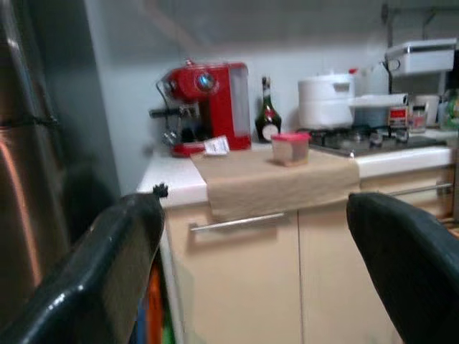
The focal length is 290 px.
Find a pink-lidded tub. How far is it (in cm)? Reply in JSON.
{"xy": [289, 147], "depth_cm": 64.7}
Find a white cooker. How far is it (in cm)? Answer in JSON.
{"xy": [327, 100], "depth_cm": 93.4}
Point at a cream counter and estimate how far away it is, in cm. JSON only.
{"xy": [272, 179], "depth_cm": 60.4}
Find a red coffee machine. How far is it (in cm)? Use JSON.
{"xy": [204, 103], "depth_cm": 92.0}
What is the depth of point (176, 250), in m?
0.602
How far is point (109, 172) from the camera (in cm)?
93.5
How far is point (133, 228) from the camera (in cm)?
7.5
